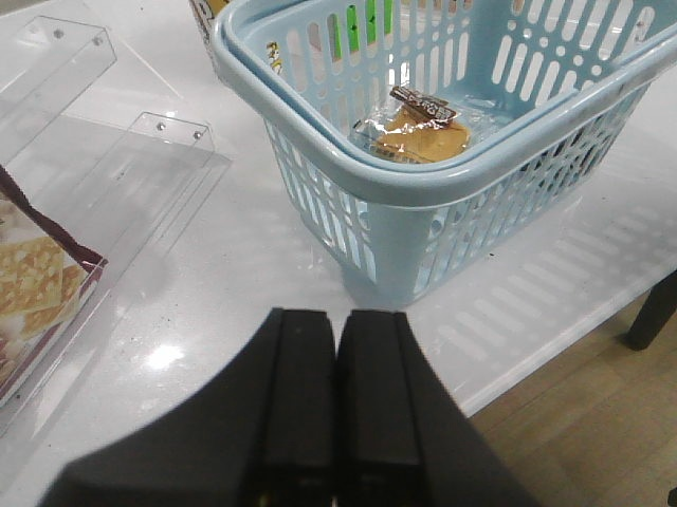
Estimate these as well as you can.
Pixel 608,279 to pixel 22,242, how far (cm)?
=> 45.2
Nearer to camera: pixel 586,56, or the basket @ 423,190?
=> basket @ 423,190
Report the depth difference of pixel 120,25 with respect to pixel 111,278. Use cm.
=> 25.8
I'm wondering how far pixel 586,56 is from the basket @ 423,190. Use cm.
=> 29.1
What's the difference between how far pixel 555,242 is and how far pixel 22,242 is from the camera (cm)?
=> 7.5
